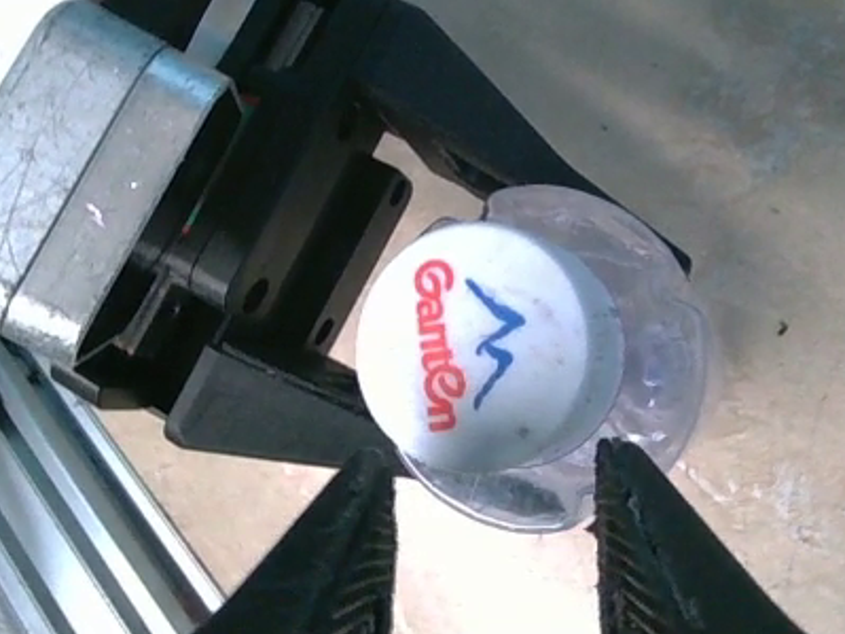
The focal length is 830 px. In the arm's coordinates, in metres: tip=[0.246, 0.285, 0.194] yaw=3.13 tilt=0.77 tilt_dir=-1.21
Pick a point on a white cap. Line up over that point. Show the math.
White cap: at (490, 340)
Where the gripper would land: (693, 426)
Gap right in the image: about -0.001 m
Gap up in the image: about 0.017 m
Image right, in the arm's axes = (cos(yaw), sin(yaw)) = (cos(3.13), sin(3.13)) = (-1.000, 0.012)
Image up, in the arm's axes = (-sin(yaw), cos(yaw)) = (-0.012, -1.000)
Move = gap right * image right + gap up * image up = -0.001 * (-1.000, 0.012) + 0.017 * (-0.012, -1.000) = (0.001, -0.017) m
Goal = tip + move = (0.246, 0.285) + (0.001, -0.017) = (0.247, 0.268) m
Distance to move = sqrt(0.001^2 + (-0.017)^2) = 0.017 m
Lined up to begin with (within 0.02 m)? 0.017 < 0.02, so yes
